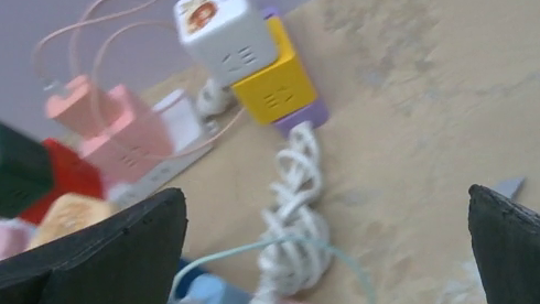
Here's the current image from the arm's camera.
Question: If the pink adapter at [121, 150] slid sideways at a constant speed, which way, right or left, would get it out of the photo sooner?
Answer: Left

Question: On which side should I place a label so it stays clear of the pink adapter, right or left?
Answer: Right

